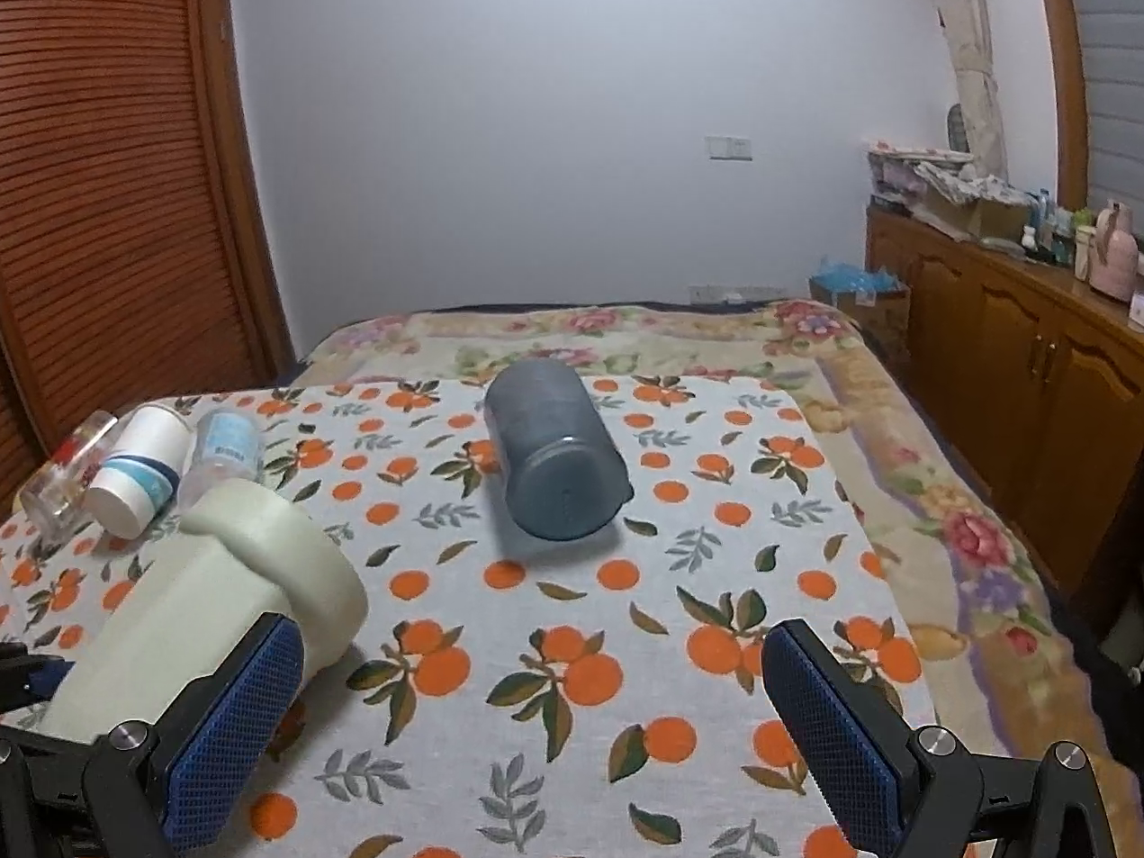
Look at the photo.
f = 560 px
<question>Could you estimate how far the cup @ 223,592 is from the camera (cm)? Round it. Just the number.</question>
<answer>17</answer>
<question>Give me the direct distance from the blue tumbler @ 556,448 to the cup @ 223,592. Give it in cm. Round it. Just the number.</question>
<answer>16</answer>
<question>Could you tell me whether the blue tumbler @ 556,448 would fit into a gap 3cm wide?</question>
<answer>No</answer>
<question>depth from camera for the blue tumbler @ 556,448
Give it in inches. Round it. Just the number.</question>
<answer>10</answer>
